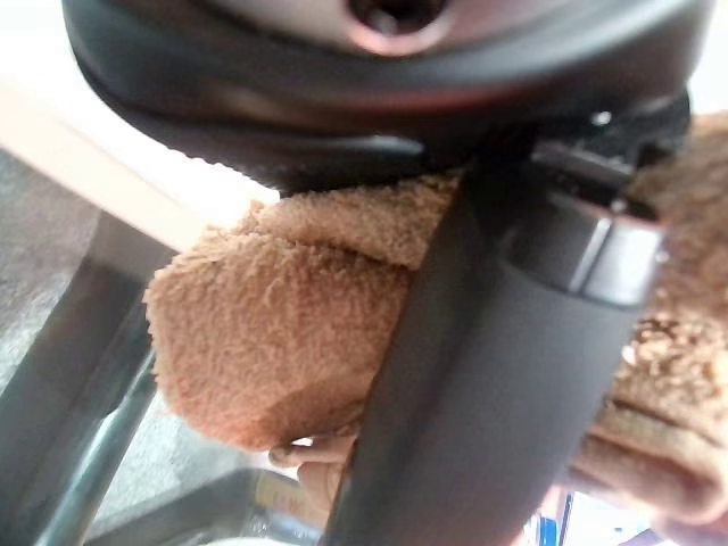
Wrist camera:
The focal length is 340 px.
Need depth of the spot at <437, 512> from the camera. In inches, please. 2.9
If you measured from the camera, would the spot at <568, 73> or the spot at <621, 372> be closer? spot at <568, 73>
Is the spot at <58, 80> farther from the camera than the spot at <580, 323>, or is it the other way around? spot at <58, 80>
